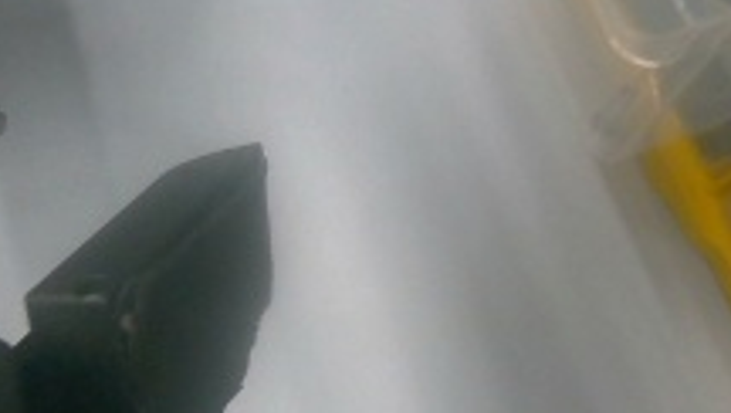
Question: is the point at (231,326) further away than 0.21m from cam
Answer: no

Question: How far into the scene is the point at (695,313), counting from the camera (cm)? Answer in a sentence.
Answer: Seen from the camera, the point at (695,313) lies at a depth of 28.7cm.

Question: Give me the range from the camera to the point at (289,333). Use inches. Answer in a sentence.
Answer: From the lens, the point at (289,333) is about 11.5in away.

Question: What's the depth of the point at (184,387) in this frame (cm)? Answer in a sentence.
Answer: The depth of the point at (184,387) is 7.6cm.

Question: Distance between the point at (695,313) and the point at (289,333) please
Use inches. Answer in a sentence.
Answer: The point at (289,333) lies at a distance from the point at (695,313) of about 6.4in.

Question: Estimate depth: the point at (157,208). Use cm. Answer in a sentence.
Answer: The z-distance from the camera to the point at (157,208) is 8.1cm.

